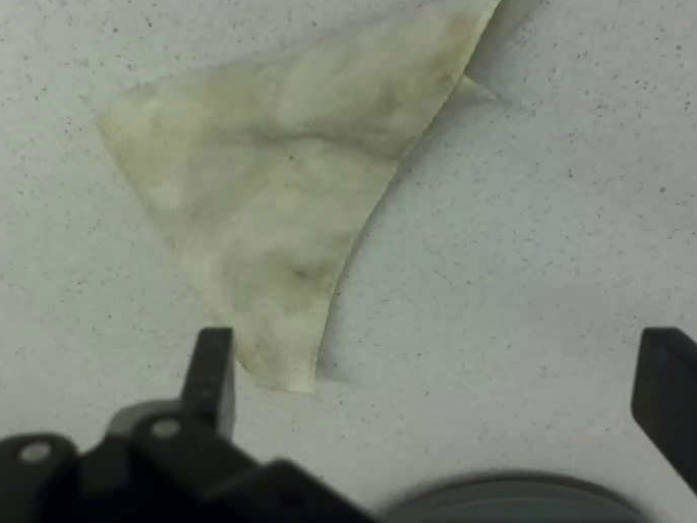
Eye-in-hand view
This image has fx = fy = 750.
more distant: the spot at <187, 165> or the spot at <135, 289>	The spot at <135, 289>.
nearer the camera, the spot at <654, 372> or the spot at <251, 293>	The spot at <654, 372>.
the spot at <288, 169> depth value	37.8 centimetres.
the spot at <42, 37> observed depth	34.7 centimetres.
